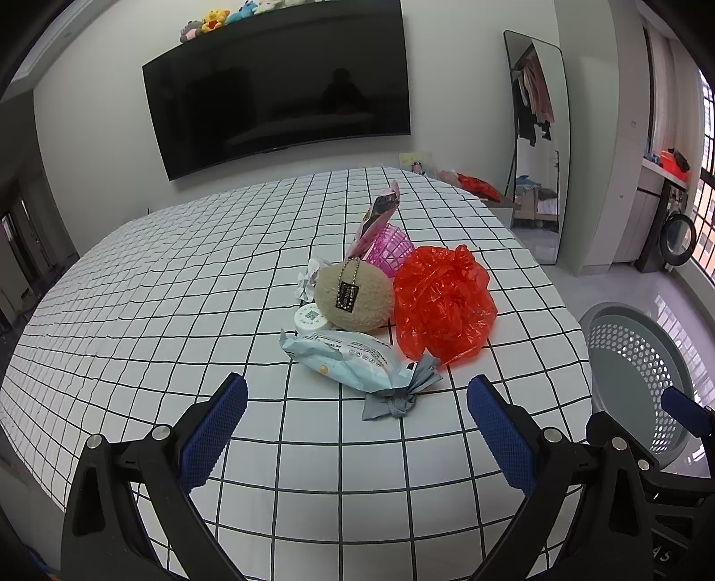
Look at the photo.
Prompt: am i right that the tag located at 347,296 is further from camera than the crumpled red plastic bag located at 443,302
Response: yes

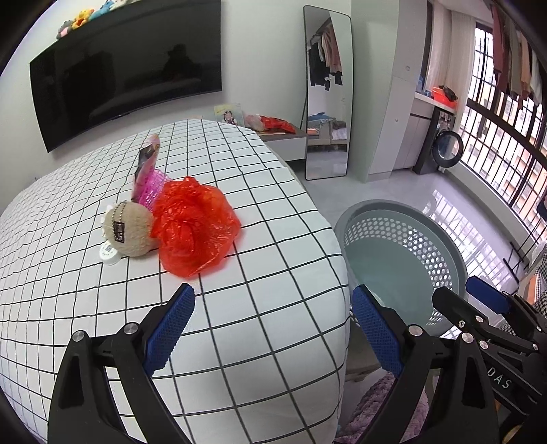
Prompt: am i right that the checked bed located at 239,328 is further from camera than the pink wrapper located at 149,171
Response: no

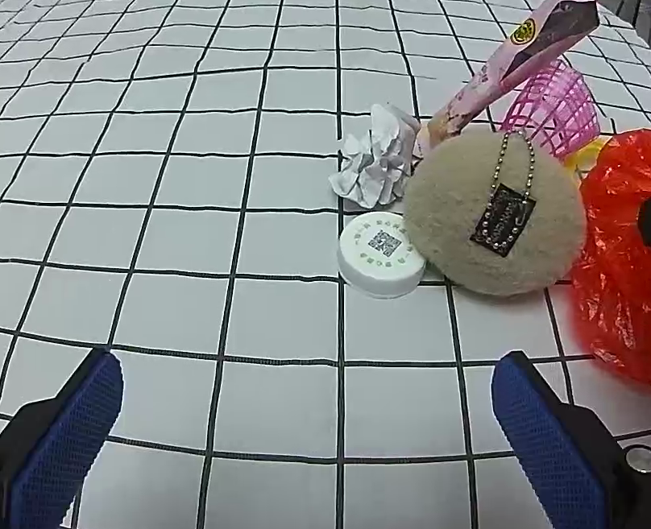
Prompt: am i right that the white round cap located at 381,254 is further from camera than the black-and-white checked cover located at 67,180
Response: no

